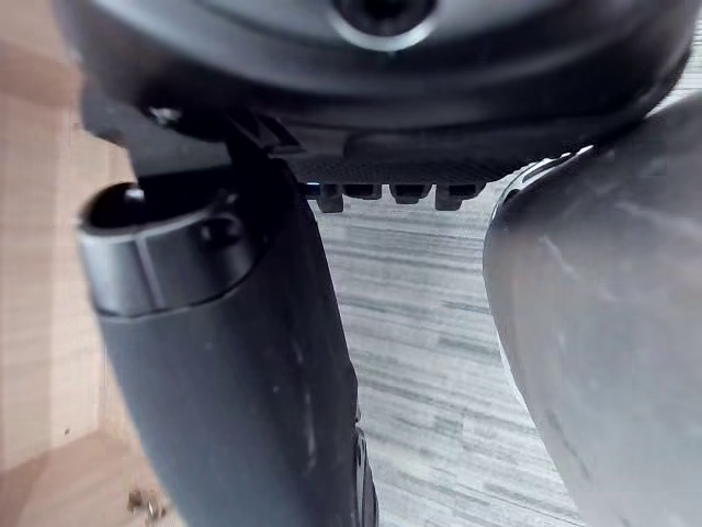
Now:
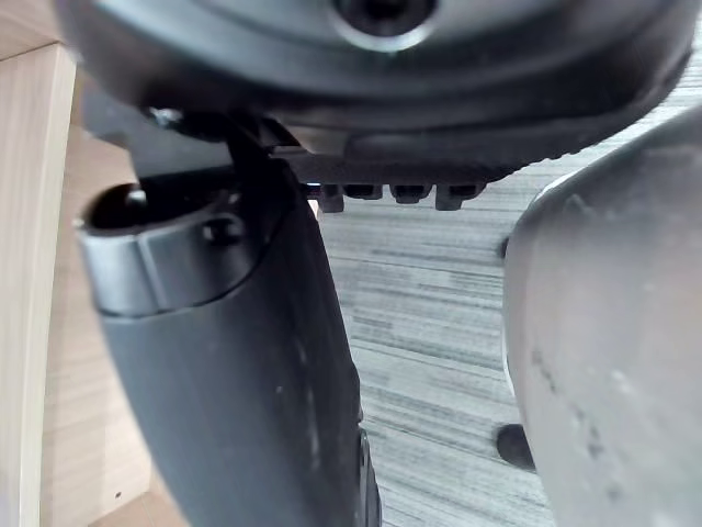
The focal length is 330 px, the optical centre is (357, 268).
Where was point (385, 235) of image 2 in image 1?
hidden
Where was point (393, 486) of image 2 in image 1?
hidden
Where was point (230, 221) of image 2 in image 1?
on the gripper
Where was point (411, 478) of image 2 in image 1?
hidden
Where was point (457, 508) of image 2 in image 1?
hidden
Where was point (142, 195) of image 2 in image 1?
on the gripper
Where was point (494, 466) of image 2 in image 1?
[371, 392]
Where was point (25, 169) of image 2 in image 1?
out of view
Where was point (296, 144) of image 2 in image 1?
on the gripper
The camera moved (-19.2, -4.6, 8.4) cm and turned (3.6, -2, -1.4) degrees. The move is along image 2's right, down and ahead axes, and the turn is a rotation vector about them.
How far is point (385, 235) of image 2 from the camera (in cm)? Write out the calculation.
Same point in image 1: hidden, so can't triangulate
Depth by eye ≈ 66.5 cm
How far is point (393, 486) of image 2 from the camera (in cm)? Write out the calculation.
Same point in image 1: hidden, so can't triangulate
Depth by eye ≈ 65.2 cm
